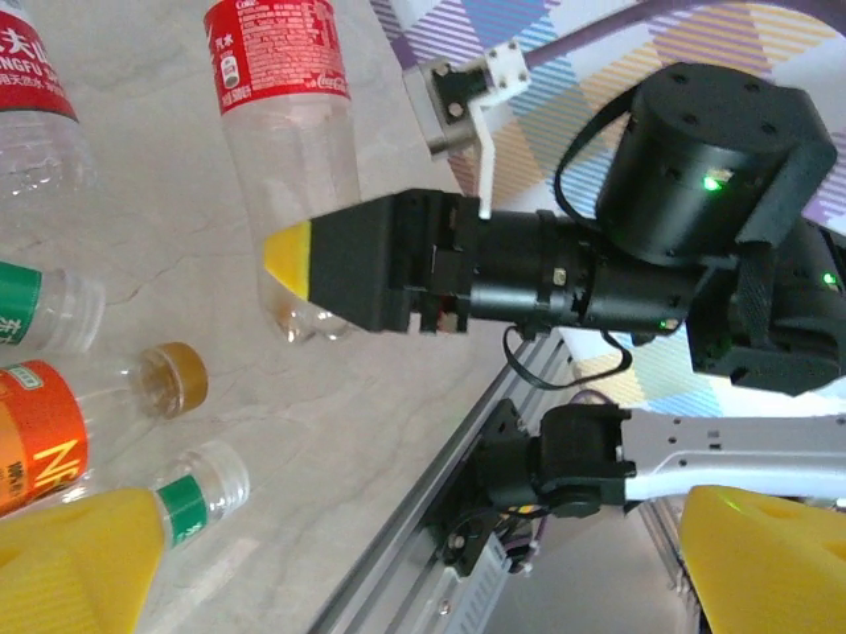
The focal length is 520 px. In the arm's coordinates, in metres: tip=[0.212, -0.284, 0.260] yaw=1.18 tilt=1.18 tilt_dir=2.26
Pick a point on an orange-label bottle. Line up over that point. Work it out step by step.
Orange-label bottle: at (33, 437)
Spot straight below the gripper: (15, 568)
Error right in the picture ~ -0.023 m, after correcting for the viewing angle (in raw pixels, the point is right of the landing spot)
Error up in the picture ~ 0.043 m
Picture right, in the arm's axes = (cos(yaw), sin(yaw)) = (cos(1.18), sin(1.18)) = (0.381, 0.925)
Picture up, in the arm's axes = (-sin(yaw), cos(yaw)) = (-0.925, 0.381)
Move = error right * picture right + error up * picture up = -0.023 * (0.381, 0.925) + 0.043 * (-0.925, 0.381) = (-0.049, -0.005) m
Goal = tip + move = (0.212, -0.284) + (-0.049, -0.005) = (0.163, -0.289) m
Distance to move = sqrt((-0.049)**2 + (-0.005)**2) = 0.049 m
Lined up before the move (within 0.02 m)? 0.049 >= 0.02, so no
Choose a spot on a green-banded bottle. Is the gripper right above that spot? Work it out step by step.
Green-banded bottle: at (200, 495)
Spot straight below the gripper: (15, 568)
Error right in the picture ~ 0.056 m
Error up in the picture ~ 0.033 m
Picture right, in the arm's axes = (cos(yaw), sin(yaw)) = (cos(1.18), sin(1.18)) = (0.381, 0.925)
Picture up, in the arm's axes = (-sin(yaw), cos(yaw)) = (-0.925, 0.381)
Move = error right * picture right + error up * picture up = 0.056 * (0.381, 0.925) + 0.033 * (-0.925, 0.381) = (-0.009, 0.064) m
Goal = tip + move = (0.212, -0.284) + (-0.009, 0.064) = (0.203, -0.220) m
Distance to move = sqrt((-0.009)**2 + 0.064**2) = 0.065 m
Lined up (within 0.02 m)? 0.065 >= 0.02, so no
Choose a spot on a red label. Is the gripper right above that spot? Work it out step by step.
Red label: at (280, 56)
Spot straight below the gripper: (15, 568)
Error right in the picture ~ -0.004 m
Error up in the picture ~ 0.198 m
Picture right, in the arm's axes = (cos(yaw), sin(yaw)) = (cos(1.18), sin(1.18)) = (0.381, 0.925)
Picture up, in the arm's axes = (-sin(yaw), cos(yaw)) = (-0.925, 0.381)
Move = error right * picture right + error up * picture up = -0.004 * (0.381, 0.925) + 0.198 * (-0.925, 0.381) = (-0.185, 0.072) m
Goal = tip + move = (0.212, -0.284) + (-0.185, 0.072) = (0.027, -0.212) m
Distance to move = sqrt((-0.185)**2 + 0.072**2) = 0.199 m
Lined up (within 0.02 m)? 0.199 >= 0.02, so no
